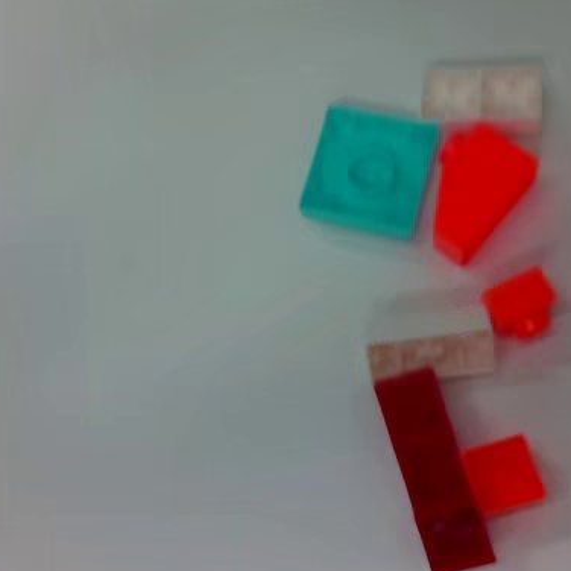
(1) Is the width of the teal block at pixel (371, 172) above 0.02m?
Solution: Yes.
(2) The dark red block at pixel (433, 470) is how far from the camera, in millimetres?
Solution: 220mm.
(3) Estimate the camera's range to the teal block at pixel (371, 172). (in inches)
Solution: 9.7in.
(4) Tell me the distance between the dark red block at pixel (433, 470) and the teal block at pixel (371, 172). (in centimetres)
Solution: 8.0cm.
